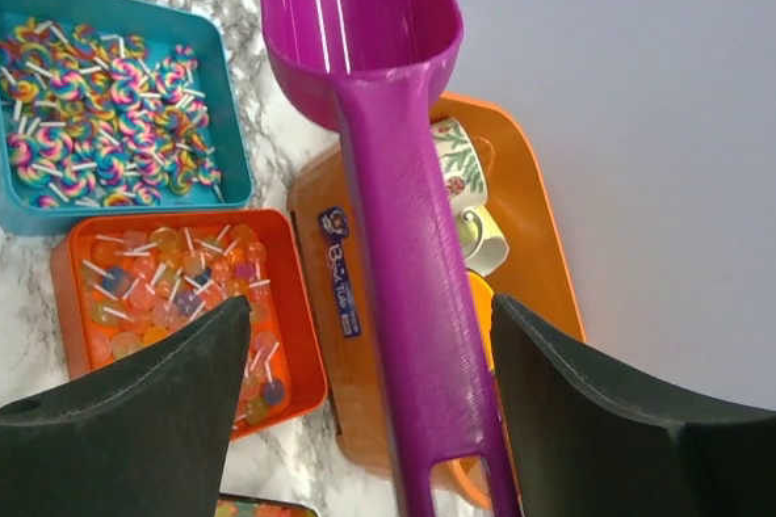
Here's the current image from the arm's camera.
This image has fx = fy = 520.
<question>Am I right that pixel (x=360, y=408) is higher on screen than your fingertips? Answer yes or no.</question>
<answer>No.</answer>
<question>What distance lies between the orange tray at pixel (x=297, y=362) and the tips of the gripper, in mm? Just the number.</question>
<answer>363</answer>
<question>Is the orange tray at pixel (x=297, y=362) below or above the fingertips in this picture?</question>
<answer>Below.</answer>
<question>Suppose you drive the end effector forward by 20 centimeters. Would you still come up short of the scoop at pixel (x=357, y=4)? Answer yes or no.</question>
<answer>No.</answer>
